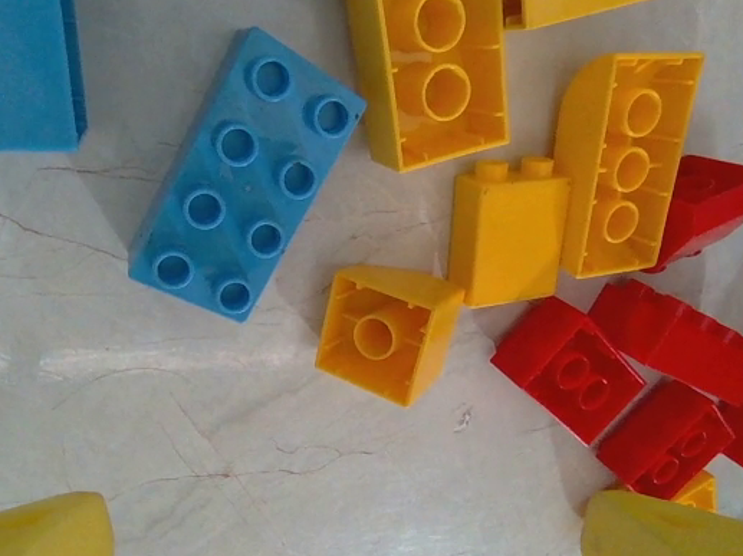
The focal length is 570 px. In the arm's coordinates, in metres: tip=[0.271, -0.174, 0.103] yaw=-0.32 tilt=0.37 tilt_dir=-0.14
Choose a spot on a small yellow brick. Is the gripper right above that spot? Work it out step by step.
Small yellow brick: at (387, 332)
Going straight down, the gripper lands at: (240, 324)
Offset right in the image ≈ 0.040 m
Offset up in the image ≈ -0.003 m
Image right, in the arm's axes = (cos(yaw), sin(yaw)) = (cos(-0.32), sin(-0.32)) = (0.949, -0.315)
Image up, in the arm's axes = (-sin(yaw), cos(yaw)) = (0.315, 0.949)
Move = offset right × image right + offset up × image up = 0.040 × (0.949, -0.315) + (-0.003) × (0.315, 0.949) = (0.037, -0.015) m
Goal = tip + move = (0.271, -0.174) + (0.037, -0.015) = (0.308, -0.189) m
Length of the move = √(0.037² + (-0.015)²) = 0.040 m
Lined up (within 0.02 m)? 0.040 ≥ 0.02, so no
